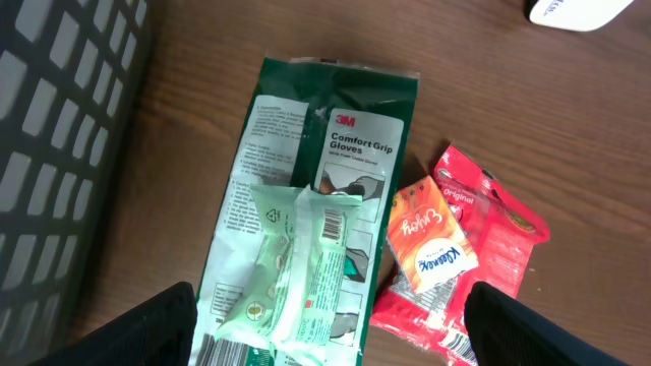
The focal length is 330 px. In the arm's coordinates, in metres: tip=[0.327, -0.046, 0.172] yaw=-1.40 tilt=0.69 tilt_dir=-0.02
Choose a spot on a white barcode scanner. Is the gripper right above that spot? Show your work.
White barcode scanner: pixel (582, 15)
Going straight down, the gripper lands at: (295, 276)
Error right in the image ≈ 0.282 m
Error up in the image ≈ 0.255 m
Image right, in the arm's axes = (cos(yaw), sin(yaw)) = (cos(-1.40), sin(-1.40)) = (0.170, -0.985)
Image up, in the arm's axes = (-sin(yaw), cos(yaw)) = (0.985, 0.170)
Move = error right × image right + error up × image up = 0.282 × (0.170, -0.985) + 0.255 × (0.985, 0.170) = (0.299, -0.234) m
Target = tip + move = (0.327, -0.046) + (0.299, -0.234) = (0.626, -0.280) m
Length of the move = √(0.299² + (-0.234)²) = 0.380 m
Lined up (within 0.02 m)? 0.380 ≥ 0.02, so no
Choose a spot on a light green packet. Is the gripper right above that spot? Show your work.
Light green packet: pixel (281, 315)
Going straight down, the gripper lands at: (295, 276)
Error right in the image ≈ -0.009 m
Error up in the image ≈ -0.026 m
Image right, in the arm's axes = (cos(yaw), sin(yaw)) = (cos(-1.40), sin(-1.40)) = (0.170, -0.985)
Image up, in the arm's axes = (-sin(yaw), cos(yaw)) = (0.985, 0.170)
Move = error right × image right + error up × image up = -0.009 × (0.170, -0.985) + (-0.026) × (0.985, 0.170) = (-0.027, 0.004) m
Target = tip + move = (0.327, -0.046) + (-0.027, 0.004) = (0.300, -0.042) m
Length of the move = √((-0.027)² + 0.004²) = 0.027 m
Lined up (within 0.02 m)? 0.027 ≥ 0.02, so no
